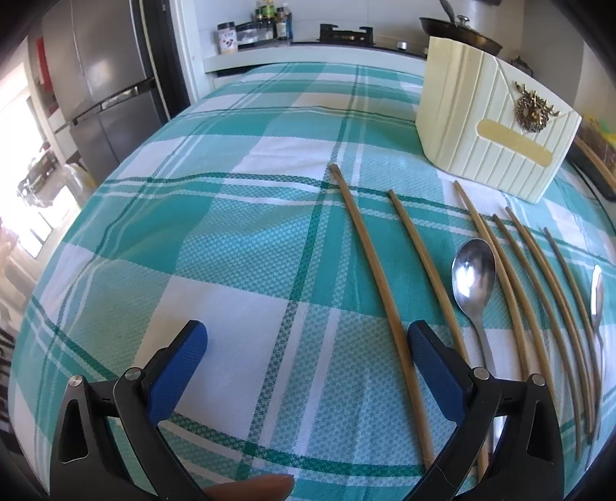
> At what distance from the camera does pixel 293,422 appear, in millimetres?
about 86 millimetres
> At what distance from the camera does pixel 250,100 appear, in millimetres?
about 305 millimetres
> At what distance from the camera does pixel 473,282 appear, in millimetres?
about 107 millimetres
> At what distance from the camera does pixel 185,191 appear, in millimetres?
about 176 millimetres
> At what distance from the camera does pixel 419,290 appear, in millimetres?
about 122 millimetres
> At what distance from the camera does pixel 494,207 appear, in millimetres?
about 159 millimetres
